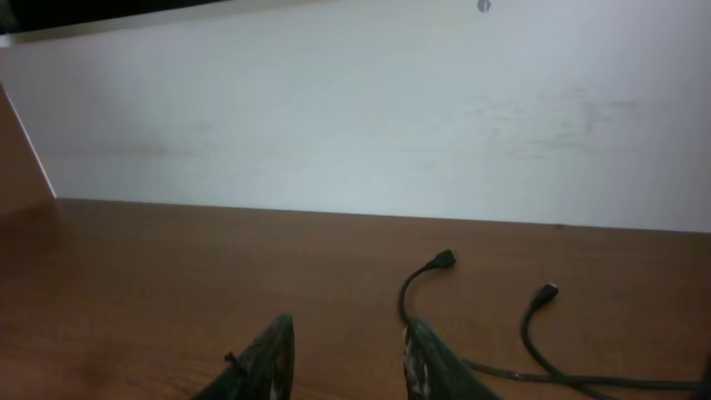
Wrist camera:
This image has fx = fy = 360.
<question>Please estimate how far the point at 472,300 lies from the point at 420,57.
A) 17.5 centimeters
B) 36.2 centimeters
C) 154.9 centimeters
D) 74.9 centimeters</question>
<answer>B</answer>
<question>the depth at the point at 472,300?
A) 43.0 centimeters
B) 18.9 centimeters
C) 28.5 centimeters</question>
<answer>A</answer>
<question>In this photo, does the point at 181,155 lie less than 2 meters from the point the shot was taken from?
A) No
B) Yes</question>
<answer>B</answer>
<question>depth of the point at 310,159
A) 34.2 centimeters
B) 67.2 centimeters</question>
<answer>B</answer>
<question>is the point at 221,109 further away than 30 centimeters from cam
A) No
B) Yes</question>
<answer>B</answer>
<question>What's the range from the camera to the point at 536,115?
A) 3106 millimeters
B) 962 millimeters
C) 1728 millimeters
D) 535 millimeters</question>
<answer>D</answer>
